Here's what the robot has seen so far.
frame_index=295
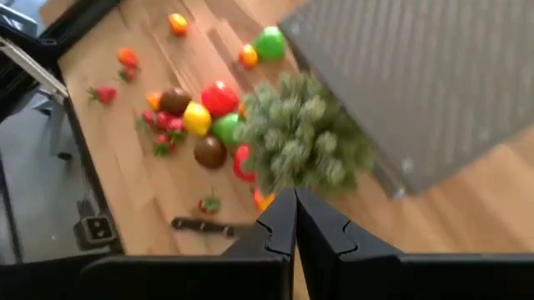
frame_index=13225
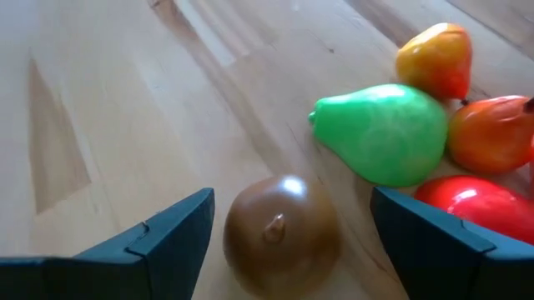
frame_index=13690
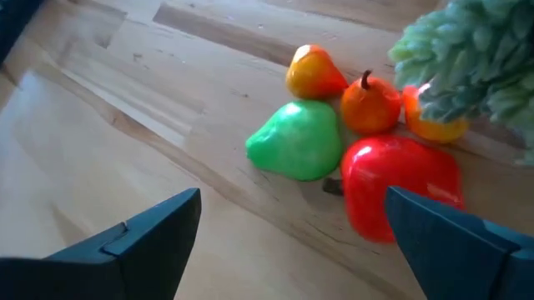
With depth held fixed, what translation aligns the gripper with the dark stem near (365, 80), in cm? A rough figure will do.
4 to the right and 4 up
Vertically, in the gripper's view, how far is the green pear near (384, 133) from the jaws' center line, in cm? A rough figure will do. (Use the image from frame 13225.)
2 up
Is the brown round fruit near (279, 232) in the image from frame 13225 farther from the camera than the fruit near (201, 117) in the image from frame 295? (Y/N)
N
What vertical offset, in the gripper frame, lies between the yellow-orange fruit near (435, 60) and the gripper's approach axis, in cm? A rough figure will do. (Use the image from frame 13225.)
5 up
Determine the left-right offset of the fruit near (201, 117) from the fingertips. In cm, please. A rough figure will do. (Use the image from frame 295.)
12 to the left
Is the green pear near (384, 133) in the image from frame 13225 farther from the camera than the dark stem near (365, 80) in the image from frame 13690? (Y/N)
N
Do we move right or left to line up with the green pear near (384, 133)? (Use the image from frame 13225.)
right
